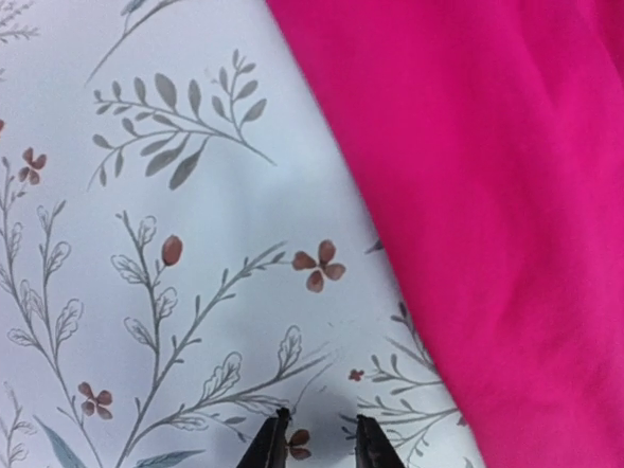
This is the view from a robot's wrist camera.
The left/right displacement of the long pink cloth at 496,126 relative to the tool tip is 4.5 centimetres right.
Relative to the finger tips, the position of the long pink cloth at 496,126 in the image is higher.
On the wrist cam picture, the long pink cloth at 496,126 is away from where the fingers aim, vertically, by 8.0 centimetres up.
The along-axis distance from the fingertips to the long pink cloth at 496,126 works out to 2.6 centimetres.
